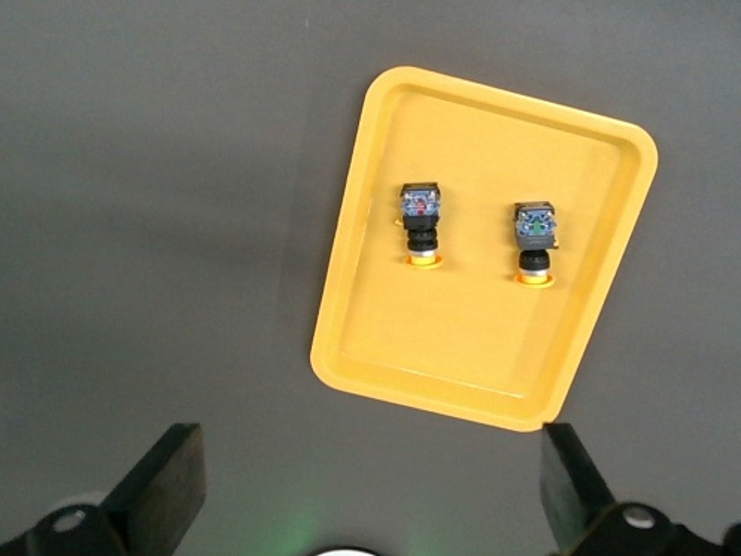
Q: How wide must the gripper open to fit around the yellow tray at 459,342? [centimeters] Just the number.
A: 26.3
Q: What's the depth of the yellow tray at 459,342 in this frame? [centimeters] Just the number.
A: 60.7
